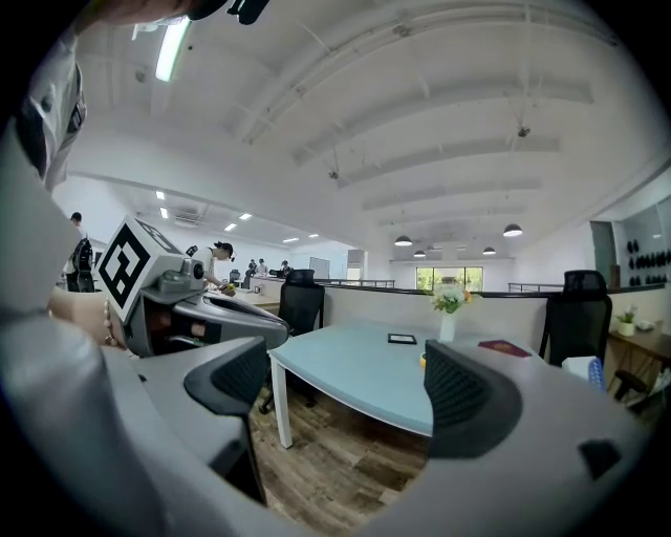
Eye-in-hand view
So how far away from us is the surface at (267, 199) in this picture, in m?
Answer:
Approximately 2.839 m
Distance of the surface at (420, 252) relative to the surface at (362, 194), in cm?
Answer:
Approximately 339.4 cm
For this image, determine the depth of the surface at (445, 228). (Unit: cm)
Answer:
Approximately 533.7 cm
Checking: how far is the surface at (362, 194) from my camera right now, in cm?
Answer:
Approximately 465.8 cm
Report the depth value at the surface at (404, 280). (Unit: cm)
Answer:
Approximately 635.1 cm
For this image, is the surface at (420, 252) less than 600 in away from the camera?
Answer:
Yes
